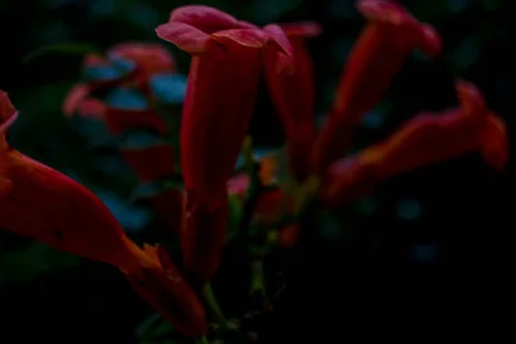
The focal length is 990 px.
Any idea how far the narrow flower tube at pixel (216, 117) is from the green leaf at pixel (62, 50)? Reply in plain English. A string stretched from the narrow flower tube at pixel (216, 117) to the green leaf at pixel (62, 50) would measure 2.5 inches.
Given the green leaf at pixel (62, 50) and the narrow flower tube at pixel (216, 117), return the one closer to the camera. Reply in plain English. From the camera's viewpoint, the closer of the green leaf at pixel (62, 50) and the narrow flower tube at pixel (216, 117) is the narrow flower tube.
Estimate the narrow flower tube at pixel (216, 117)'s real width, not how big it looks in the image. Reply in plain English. The breadth of the narrow flower tube at pixel (216, 117) is about 0.7 inches.
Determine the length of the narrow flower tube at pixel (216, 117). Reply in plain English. A ruler laid along the narrow flower tube at pixel (216, 117) would read about 2.7 inches.
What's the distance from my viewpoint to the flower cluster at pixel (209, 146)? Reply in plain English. In camera coordinates, the flower cluster at pixel (209, 146) has a depth of 10.3 inches.
